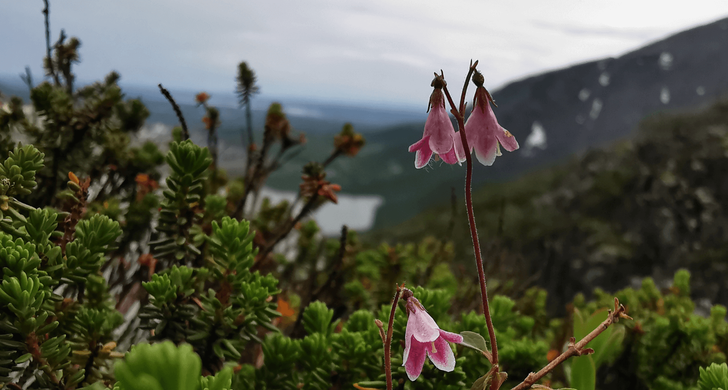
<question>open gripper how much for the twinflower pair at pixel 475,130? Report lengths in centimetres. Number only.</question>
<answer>1.8</answer>
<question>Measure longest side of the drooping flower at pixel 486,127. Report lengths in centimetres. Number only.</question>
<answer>1.7</answer>
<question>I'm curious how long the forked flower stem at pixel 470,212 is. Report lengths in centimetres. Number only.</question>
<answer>5.1</answer>
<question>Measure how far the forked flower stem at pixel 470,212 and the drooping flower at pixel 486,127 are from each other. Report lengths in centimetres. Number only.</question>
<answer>1.8</answer>
